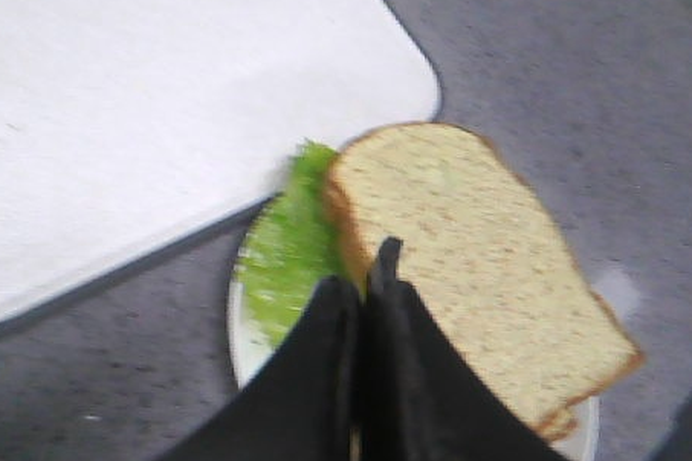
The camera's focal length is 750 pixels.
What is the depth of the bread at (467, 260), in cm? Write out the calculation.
Real span ≈ 14.8 cm
Edge pixels: (355, 140), (592, 394)
Apparent span = √((592 − 355)² + (394 − 140)²) = 347 px
Distance = focal length × real span ÷ apparent span = 750 × 14.8 ÷ 347 = 32.0 cm
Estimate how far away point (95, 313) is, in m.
0.307
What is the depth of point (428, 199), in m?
0.333
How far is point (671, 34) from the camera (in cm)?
61.8
